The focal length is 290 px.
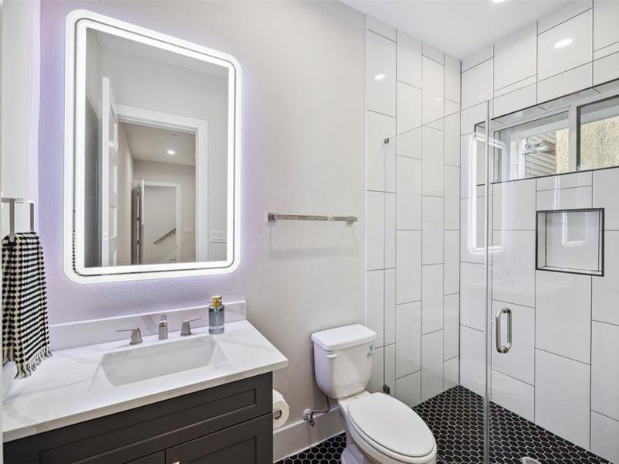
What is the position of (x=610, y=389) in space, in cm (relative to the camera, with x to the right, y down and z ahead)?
(159, 83, 159)

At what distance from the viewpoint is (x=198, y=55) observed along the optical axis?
4.61 ft

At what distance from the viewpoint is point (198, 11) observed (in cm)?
139

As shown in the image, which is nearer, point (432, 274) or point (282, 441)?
point (282, 441)

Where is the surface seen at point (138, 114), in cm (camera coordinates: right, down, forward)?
(-80, -54, 130)

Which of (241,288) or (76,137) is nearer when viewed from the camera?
(76,137)

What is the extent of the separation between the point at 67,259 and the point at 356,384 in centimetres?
158

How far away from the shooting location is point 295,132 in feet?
5.46

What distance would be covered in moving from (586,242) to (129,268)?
7.80 ft

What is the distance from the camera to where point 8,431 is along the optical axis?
67 centimetres

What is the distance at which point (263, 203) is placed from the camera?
1564 millimetres

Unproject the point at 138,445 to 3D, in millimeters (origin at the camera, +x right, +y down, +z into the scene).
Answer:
(-512, 641, 840)

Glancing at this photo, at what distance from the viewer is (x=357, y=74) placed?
191cm

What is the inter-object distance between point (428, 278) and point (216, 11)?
1.98 metres

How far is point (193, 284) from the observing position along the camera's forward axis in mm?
1379

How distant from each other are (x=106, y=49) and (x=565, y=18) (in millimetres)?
2615

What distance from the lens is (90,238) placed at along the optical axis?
3.89ft

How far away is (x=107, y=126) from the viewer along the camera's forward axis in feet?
4.03

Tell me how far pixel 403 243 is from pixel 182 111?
5.07 feet

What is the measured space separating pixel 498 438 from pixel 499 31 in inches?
106

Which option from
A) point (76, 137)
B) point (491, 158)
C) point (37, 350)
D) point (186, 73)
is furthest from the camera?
point (491, 158)

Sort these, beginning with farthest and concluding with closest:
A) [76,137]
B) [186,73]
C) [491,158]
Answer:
[491,158] > [186,73] > [76,137]

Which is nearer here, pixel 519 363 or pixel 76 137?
pixel 76 137
